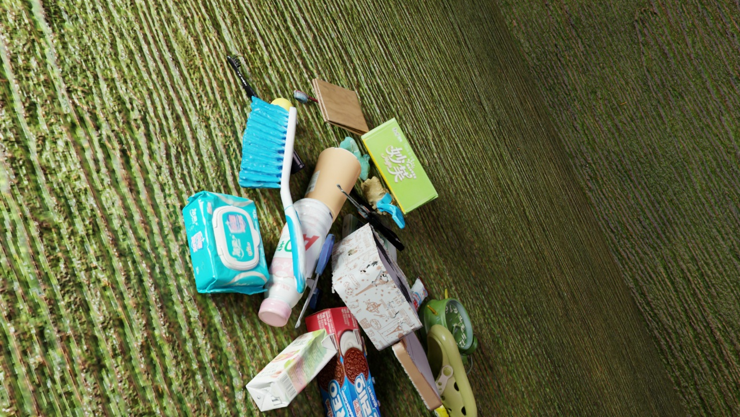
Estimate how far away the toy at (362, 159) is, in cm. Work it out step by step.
Edge pixels: (343, 139), (367, 178)
True size across the view ≈ 8.7 cm
Size in the image = √((367 - 343)² + (178 - 139)²) = 46 px
Focal length ≈ 530 px
Depth = focal length × true size / size in the image = 530 × 8.7 / 46 = 100.2 cm
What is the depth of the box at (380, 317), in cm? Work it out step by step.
Edge pixels: (333, 254), (442, 403)
True size across the view ≈ 29.0 cm
Size in the image = √((442 - 333)² + (403 - 254)²) = 185 px
Depth = focal length × true size / size in the image = 530 × 29.0 / 185 = 83.1 cm
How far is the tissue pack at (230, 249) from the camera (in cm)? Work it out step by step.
Edge pixels: (223, 193), (223, 292)
True size across the view ≈ 12.7 cm
Size in the image = 292 - 193 = 99 px
Depth = focal length × true size / size in the image = 530 × 12.7 / 99 = 68.0 cm
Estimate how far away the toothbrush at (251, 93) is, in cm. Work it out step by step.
Edge pixels: (232, 55), (299, 171)
True size across the view ≈ 21.6 cm
Size in the image = √((299 - 232)² + (171 - 55)²) = 134 px
Depth = focal length × true size / size in the image = 530 × 21.6 / 134 = 85.4 cm
